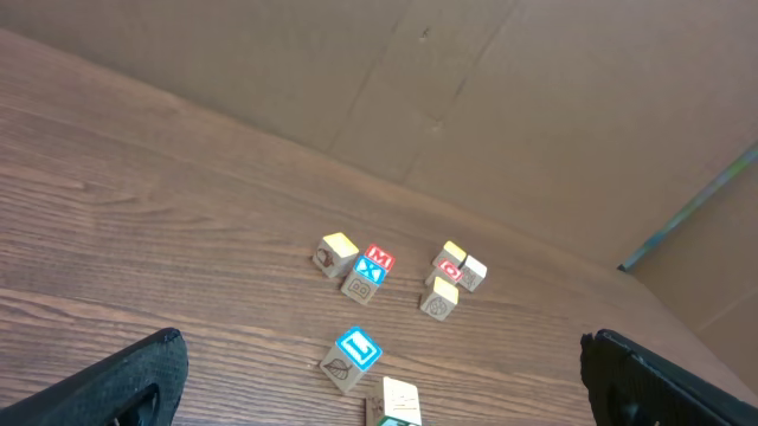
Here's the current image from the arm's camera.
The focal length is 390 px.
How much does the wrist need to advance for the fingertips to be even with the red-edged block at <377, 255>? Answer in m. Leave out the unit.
0.273
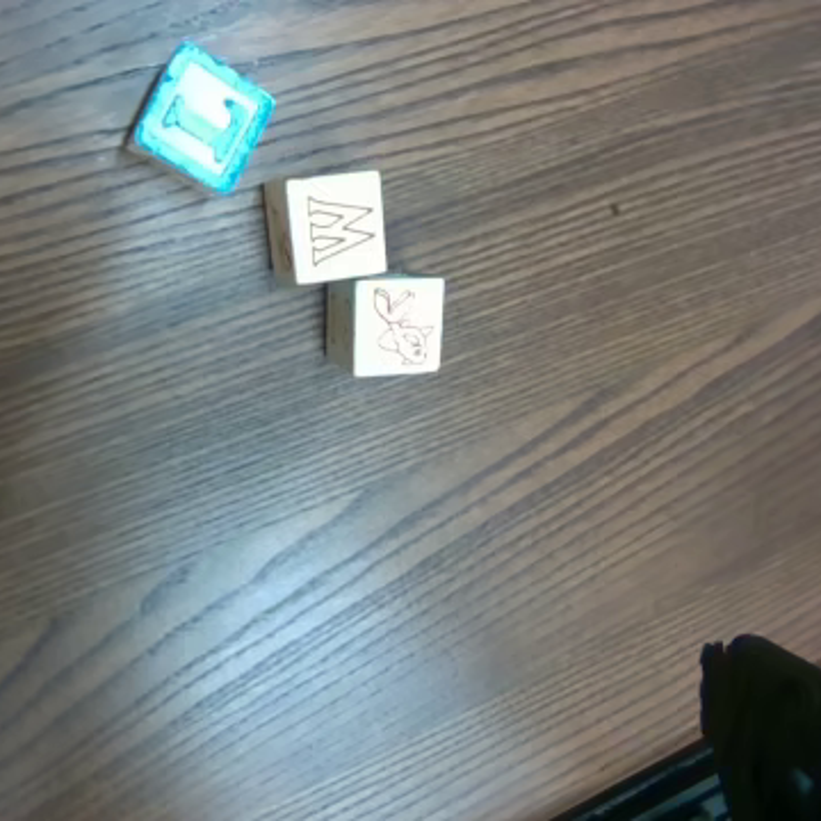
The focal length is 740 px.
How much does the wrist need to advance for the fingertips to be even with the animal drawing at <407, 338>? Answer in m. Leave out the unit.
0.150
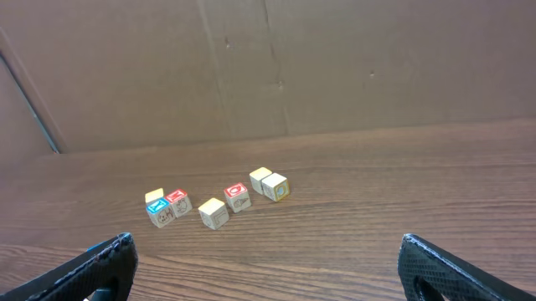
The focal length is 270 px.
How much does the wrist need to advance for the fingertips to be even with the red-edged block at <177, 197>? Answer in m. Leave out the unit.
0.296
